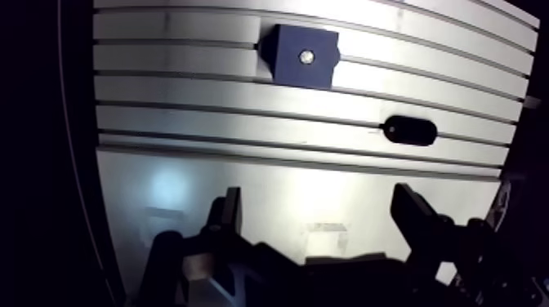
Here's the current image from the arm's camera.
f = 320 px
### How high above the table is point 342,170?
approx. 0.0 centimetres

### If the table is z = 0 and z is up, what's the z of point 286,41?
approx. 7.1 centimetres

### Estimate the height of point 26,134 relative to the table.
approx. 7.5 centimetres

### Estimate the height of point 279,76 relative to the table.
approx. 7.0 centimetres

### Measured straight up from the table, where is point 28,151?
approx. 7.7 centimetres

